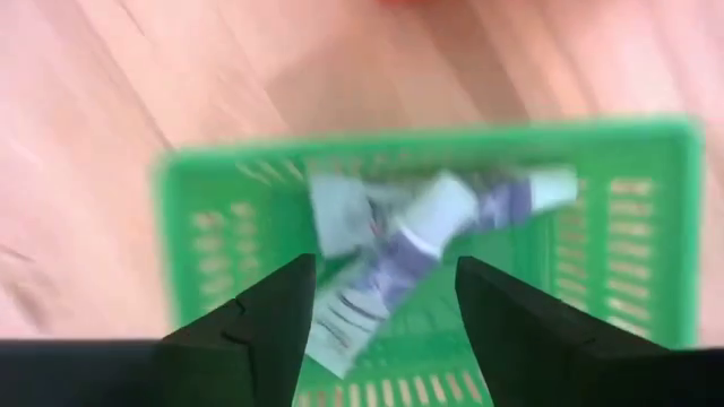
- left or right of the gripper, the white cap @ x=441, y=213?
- right
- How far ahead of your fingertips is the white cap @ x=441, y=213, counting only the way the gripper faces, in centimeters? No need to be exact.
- approx. 1 cm
